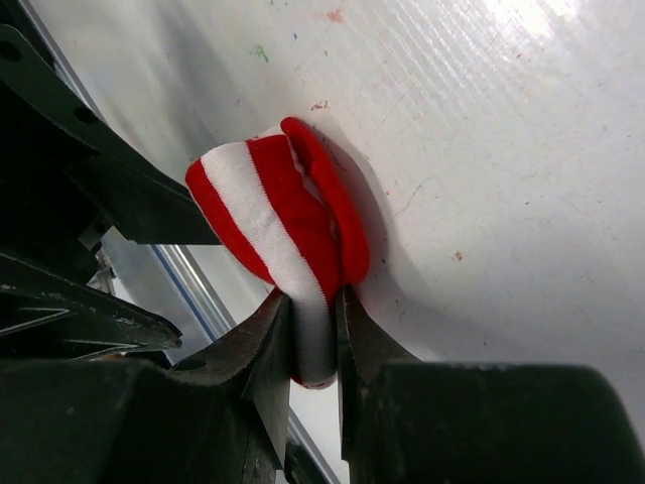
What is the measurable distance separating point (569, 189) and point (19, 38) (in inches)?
7.80

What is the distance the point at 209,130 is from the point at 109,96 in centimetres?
15.1

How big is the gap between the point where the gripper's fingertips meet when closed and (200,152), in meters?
0.110

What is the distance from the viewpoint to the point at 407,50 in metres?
0.093

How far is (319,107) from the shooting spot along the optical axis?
125 mm

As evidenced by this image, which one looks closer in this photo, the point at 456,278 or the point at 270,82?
the point at 456,278

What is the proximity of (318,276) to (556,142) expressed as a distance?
0.072 meters

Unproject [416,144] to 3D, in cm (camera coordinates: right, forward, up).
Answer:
(2.3, 10.4, 2.5)

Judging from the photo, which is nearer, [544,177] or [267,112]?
[544,177]

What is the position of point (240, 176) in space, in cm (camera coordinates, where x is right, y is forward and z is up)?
(-2.7, 11.7, 1.9)

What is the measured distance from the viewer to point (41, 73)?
0.516 ft

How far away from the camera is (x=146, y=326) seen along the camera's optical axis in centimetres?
13.1

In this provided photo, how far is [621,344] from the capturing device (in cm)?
8.7

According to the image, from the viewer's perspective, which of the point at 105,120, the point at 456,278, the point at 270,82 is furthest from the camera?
the point at 105,120

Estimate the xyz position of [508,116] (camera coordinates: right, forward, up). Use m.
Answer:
(0.037, 0.083, 0.026)

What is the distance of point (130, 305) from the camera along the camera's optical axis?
0.134m

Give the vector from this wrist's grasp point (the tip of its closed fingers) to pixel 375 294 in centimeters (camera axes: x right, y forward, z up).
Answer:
(2.2, 0.0, -0.2)

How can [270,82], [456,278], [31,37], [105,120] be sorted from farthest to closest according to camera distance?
[31,37], [105,120], [270,82], [456,278]

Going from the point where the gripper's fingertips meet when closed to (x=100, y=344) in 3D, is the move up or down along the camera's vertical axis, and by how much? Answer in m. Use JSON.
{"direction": "down", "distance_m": 0.021}

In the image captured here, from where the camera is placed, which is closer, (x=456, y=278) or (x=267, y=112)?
(x=456, y=278)

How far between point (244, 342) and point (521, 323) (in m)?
0.072

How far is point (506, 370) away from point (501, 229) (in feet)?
0.229

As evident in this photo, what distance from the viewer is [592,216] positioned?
0.079 meters

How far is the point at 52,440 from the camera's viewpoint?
0.030 meters

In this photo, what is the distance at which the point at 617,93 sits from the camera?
0.067m

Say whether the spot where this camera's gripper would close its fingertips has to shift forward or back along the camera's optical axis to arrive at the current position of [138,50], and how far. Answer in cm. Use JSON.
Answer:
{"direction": "forward", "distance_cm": 6.1}

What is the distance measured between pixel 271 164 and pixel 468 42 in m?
0.063
